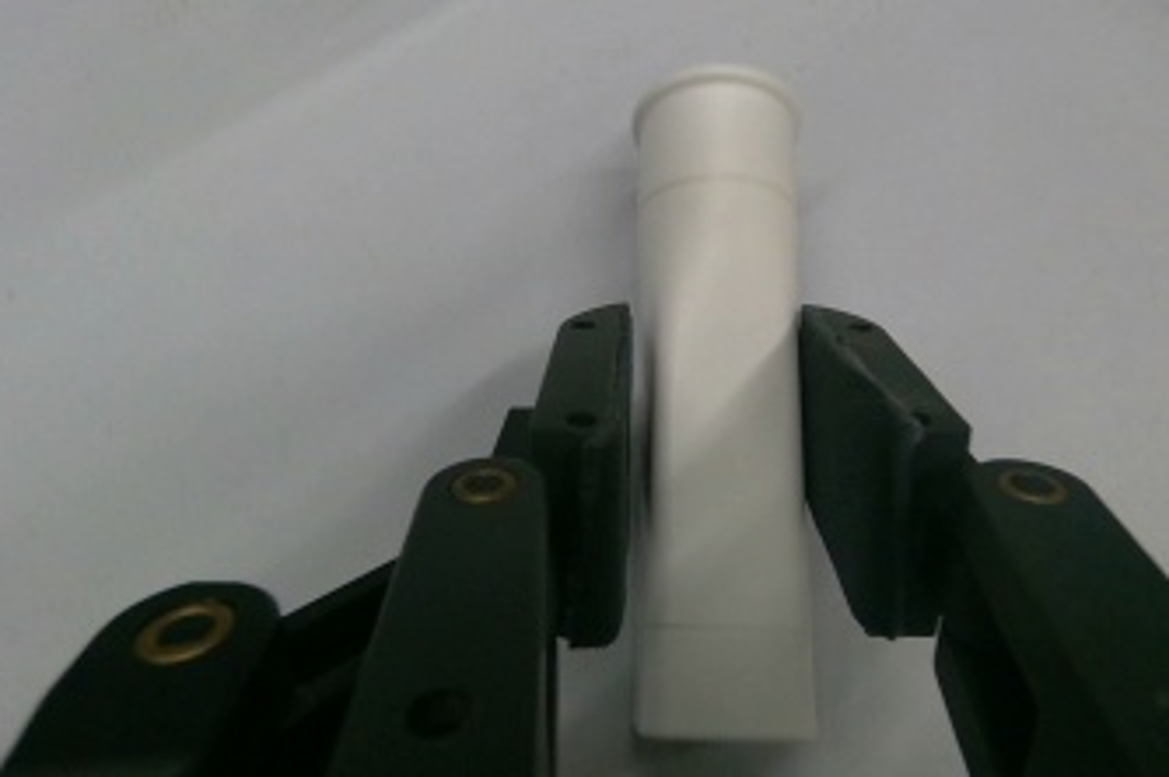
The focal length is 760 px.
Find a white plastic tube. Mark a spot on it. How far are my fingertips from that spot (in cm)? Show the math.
Where the fingertips would meet: at (726, 414), depth ~ 11.4 cm
White plastic tube: at (719, 208), depth ~ 9.8 cm
Forward = object depth - fingertip depth = 9.8 - 11.4 = -1.6 cm
Right of the fingertips ~ -0.2 cm
Down from the fingertips ~ -2.8 cm
Straight-line distance = sqrt(forward**2 + right**2 + down**2) = sqrt((-1.6)**2 + (-0.2)**2 + (-2.8)**2) = 3.2 cm
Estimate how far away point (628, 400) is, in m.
0.090
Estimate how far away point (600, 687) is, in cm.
9.5
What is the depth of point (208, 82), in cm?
13.2
